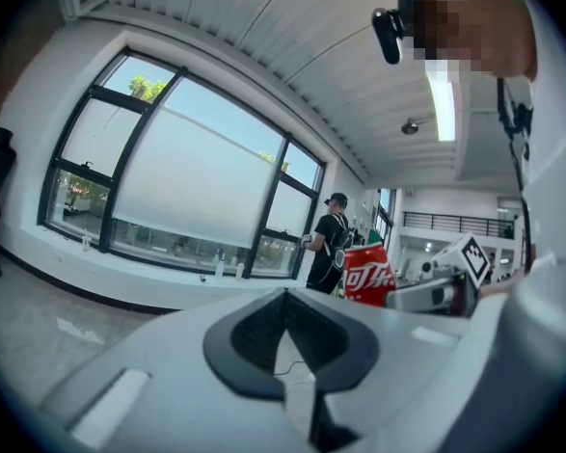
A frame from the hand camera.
measured depth of the can @ column 366, row 274 (m) = 0.17
the surface at column 249, row 89 or the surface at column 287, row 193 farther away = surface at column 287, row 193
the can @ column 366, row 274 to the surface at column 308, row 227 dist (m) = 2.12
depth of the surface at column 367, row 104 (m) = 1.21
the surface at column 236, row 285 depth from viewpoint (m) = 1.45
distance the surface at column 376, row 264 to the surface at column 241, row 151 (m) = 1.81
camera depth of the surface at column 376, row 264 (m) = 0.16
viewer distance to the surface at column 241, row 151 (m) = 1.58
